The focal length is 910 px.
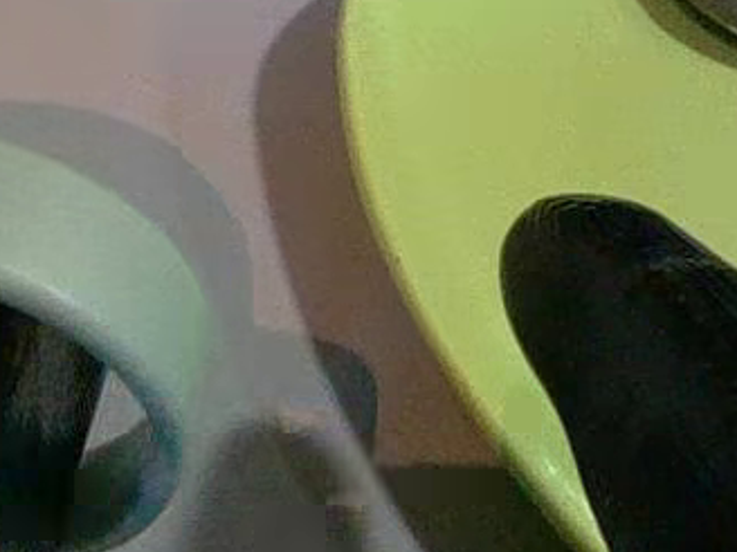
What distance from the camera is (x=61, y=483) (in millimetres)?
84

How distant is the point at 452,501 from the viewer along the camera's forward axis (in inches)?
5.05

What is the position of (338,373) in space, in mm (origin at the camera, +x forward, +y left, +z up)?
(138, 5, -14)

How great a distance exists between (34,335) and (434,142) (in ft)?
0.312

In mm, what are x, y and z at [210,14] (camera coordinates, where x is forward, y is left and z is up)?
(190, 34, 57)

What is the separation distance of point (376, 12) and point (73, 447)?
0.109 meters

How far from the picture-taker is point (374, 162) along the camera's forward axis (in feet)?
0.473

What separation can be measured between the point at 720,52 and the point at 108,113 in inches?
5.09

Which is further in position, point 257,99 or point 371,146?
point 257,99

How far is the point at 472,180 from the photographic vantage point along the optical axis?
154mm

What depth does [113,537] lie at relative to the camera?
0.380 ft

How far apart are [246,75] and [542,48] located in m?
0.060

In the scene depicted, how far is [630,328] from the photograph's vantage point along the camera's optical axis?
8.0cm

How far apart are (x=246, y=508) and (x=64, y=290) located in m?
0.064

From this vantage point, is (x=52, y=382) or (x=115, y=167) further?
(x=115, y=167)

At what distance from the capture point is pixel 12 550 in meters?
0.071

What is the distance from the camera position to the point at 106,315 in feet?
0.232

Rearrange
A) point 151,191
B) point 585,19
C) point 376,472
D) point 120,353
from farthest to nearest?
point 585,19
point 151,191
point 376,472
point 120,353

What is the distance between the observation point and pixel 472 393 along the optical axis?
12.2cm

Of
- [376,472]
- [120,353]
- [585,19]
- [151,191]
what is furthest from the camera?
[585,19]

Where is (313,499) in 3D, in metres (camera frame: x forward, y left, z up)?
(0.126, 0.008, -0.030)

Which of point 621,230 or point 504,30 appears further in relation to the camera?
point 504,30
